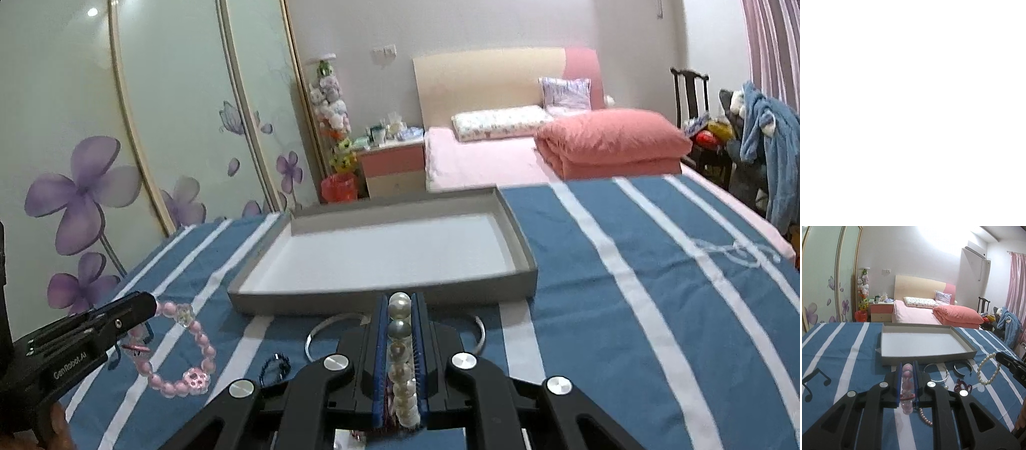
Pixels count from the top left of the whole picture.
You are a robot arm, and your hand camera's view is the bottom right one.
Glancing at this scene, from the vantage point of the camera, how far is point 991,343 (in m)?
0.490

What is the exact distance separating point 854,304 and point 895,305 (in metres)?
0.937

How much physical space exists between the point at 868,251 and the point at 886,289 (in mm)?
1015

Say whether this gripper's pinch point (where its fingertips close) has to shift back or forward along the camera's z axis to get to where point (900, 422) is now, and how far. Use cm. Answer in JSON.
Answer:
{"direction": "forward", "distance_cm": 1.9}

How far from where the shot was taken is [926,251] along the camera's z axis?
1.774 metres

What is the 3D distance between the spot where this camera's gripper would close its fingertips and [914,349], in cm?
21.8

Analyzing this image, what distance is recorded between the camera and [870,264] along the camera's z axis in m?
1.689

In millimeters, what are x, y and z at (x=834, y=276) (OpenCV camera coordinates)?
(-1071, -855, 962)

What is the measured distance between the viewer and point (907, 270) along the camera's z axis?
194.3cm

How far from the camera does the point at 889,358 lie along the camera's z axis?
254 mm

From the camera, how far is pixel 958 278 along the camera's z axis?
2248mm

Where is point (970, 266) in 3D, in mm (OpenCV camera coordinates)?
(1596, -1962, 2107)

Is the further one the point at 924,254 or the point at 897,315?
the point at 924,254

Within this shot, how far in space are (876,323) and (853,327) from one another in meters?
0.111

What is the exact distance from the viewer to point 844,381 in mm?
194

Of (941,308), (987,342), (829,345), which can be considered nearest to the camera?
(829,345)

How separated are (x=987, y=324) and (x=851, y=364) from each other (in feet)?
8.707

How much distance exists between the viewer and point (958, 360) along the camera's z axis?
32.5 cm

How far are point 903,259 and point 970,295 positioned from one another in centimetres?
205.0

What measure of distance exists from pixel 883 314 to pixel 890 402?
2082 millimetres

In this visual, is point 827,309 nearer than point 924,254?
Yes

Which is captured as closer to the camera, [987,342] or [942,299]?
[987,342]

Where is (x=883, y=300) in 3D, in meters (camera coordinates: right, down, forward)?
(-0.616, -0.763, 1.992)

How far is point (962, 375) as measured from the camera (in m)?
0.265

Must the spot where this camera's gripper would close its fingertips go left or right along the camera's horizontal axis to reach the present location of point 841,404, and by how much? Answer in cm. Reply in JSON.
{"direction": "left", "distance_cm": 3.5}

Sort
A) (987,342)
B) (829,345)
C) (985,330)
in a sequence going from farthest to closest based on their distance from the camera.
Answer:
(985,330), (987,342), (829,345)

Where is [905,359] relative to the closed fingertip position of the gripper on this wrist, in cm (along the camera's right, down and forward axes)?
(-1.4, 2.0, 13.6)
